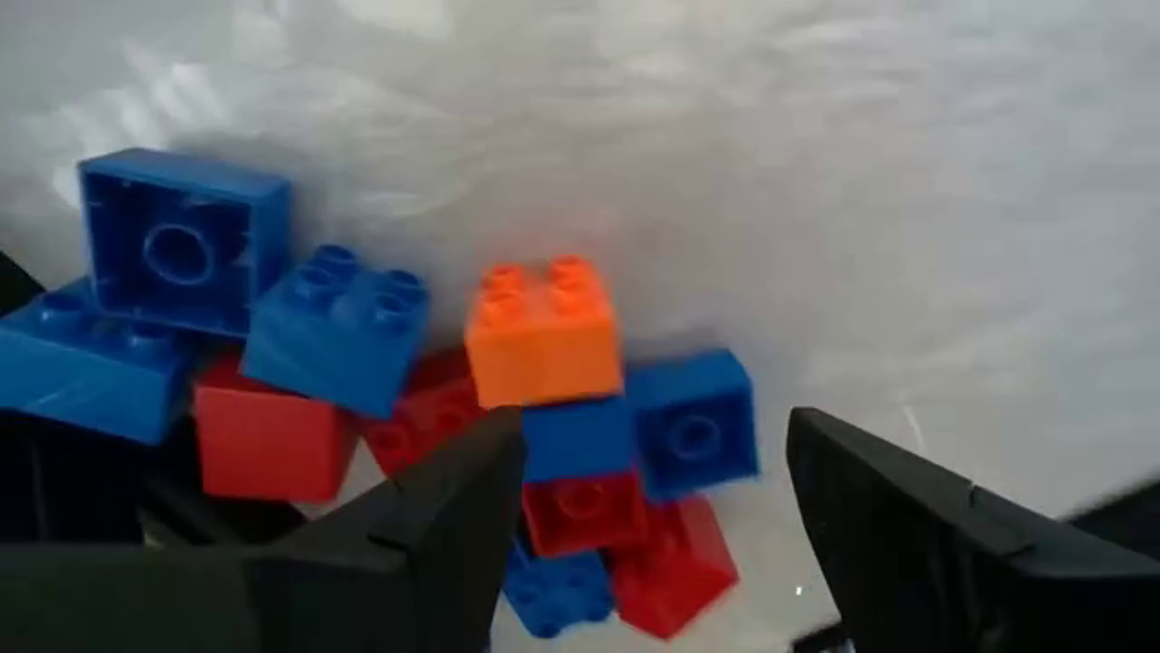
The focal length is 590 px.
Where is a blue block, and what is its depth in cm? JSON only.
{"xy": [187, 216], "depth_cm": 12.0}
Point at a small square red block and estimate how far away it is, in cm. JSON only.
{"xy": [276, 436], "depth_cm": 12.8}
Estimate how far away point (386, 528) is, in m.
0.06
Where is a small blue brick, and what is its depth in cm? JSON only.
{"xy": [691, 392], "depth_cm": 15.0}
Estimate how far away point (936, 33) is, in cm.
13.8
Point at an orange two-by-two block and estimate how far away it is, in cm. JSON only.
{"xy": [541, 327], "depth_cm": 11.7}
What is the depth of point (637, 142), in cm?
14.1
